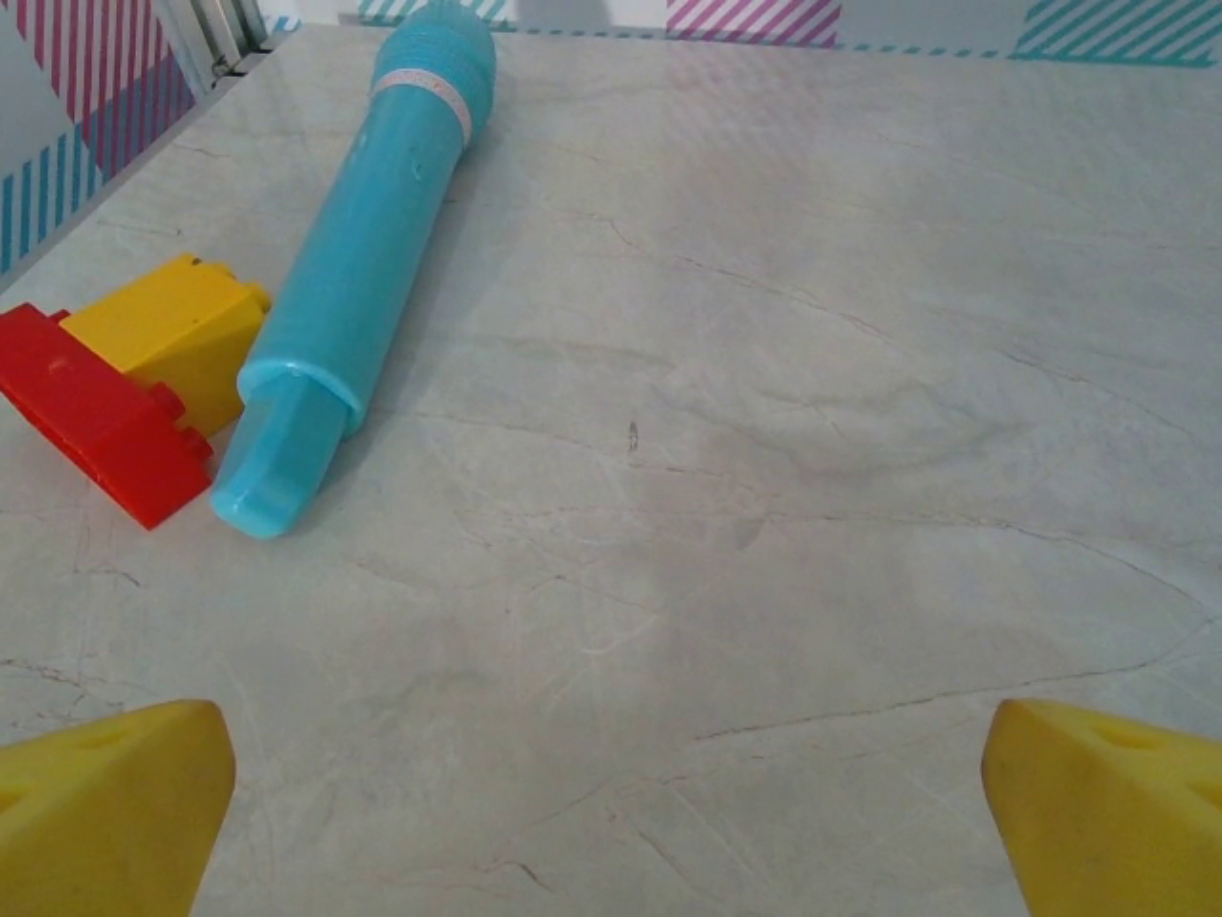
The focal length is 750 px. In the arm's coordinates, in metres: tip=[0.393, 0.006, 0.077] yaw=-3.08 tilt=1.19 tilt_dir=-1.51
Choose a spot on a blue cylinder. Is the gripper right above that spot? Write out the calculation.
Blue cylinder: pixel (354, 287)
Spot straight below the gripper: (607, 869)
Offset right in the picture ≈ -0.067 m
Offset up in the picture ≈ 0.134 m
Picture right, in the arm's axes = (cos(yaw), sin(yaw)) = (cos(-3.08), sin(-3.08)) = (-0.998, -0.062)
Picture up, in the arm's axes = (-sin(yaw), cos(yaw)) = (0.062, -0.998)
Move = offset right × picture right + offset up × picture up = -0.067 × (-0.998, -0.062) + 0.134 × (0.062, -0.998) = (0.075, -0.130) m
Target = tip + move = (0.393, 0.006) + (0.075, -0.130) = (0.468, -0.124) m
Distance to move = √(0.075² + (-0.130)²) = 0.150 m
Lined up (within 0.02 m)? 0.150 ≥ 0.02, so no
